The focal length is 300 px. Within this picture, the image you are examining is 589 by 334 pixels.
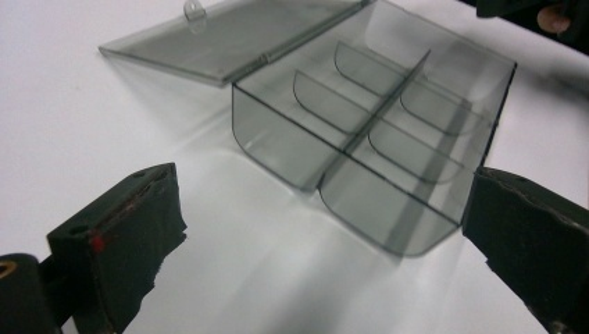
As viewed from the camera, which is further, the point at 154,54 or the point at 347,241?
the point at 154,54

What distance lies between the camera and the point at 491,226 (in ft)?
0.27

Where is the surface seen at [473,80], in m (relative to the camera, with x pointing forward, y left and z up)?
(0.250, -0.149, 0.073)

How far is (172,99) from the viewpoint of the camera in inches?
7.87

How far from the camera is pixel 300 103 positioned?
0.22 meters

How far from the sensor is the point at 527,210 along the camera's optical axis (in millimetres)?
71

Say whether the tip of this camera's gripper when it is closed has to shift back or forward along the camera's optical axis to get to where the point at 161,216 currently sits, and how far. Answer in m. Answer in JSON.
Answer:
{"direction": "back", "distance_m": 0.035}

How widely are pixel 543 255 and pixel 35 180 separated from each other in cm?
20.2

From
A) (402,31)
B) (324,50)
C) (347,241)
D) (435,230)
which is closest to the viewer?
(435,230)

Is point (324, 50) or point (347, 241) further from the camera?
point (324, 50)

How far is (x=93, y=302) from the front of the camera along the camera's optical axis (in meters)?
0.06

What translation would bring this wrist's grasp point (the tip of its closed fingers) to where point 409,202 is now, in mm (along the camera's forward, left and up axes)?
(14, -39, -7)

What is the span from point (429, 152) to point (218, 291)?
0.537 ft

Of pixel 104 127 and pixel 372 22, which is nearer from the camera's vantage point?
pixel 104 127

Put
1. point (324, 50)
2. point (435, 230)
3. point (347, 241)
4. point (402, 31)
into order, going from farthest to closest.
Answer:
point (402, 31), point (324, 50), point (347, 241), point (435, 230)

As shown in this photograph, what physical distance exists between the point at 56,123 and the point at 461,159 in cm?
25.9

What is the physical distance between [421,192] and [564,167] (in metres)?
0.14

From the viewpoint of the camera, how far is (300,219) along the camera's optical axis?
16.2cm

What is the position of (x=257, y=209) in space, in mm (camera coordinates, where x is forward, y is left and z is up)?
(161, 20, -22)

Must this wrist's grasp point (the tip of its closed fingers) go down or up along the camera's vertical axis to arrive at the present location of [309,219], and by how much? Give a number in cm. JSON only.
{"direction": "down", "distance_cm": 2.0}

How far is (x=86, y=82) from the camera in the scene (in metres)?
0.20

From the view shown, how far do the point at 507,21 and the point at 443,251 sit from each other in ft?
1.31

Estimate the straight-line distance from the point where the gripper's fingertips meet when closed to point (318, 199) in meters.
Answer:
0.06

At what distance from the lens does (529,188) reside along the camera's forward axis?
7.4 centimetres

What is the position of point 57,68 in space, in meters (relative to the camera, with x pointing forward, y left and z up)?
(0.199, 0.158, 0.065)

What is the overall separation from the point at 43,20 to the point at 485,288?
1.139 ft

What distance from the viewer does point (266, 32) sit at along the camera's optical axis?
10.76 inches
